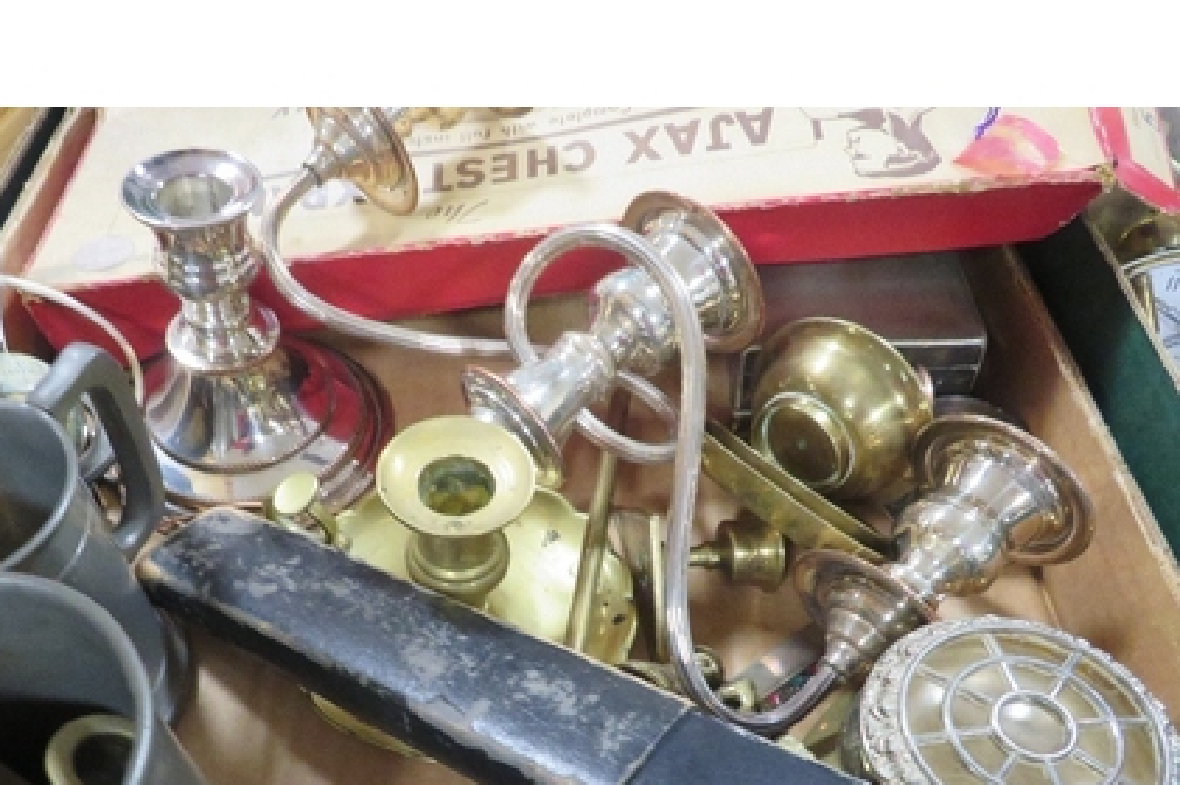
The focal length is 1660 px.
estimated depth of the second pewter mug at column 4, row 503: 0.53 meters
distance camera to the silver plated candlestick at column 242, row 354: 0.62 meters
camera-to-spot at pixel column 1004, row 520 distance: 0.57 meters
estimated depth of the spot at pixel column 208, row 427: 0.64 meters
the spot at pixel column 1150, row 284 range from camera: 0.64 meters
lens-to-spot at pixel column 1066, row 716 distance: 0.52 meters
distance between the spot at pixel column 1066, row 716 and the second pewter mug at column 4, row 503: 0.34 meters
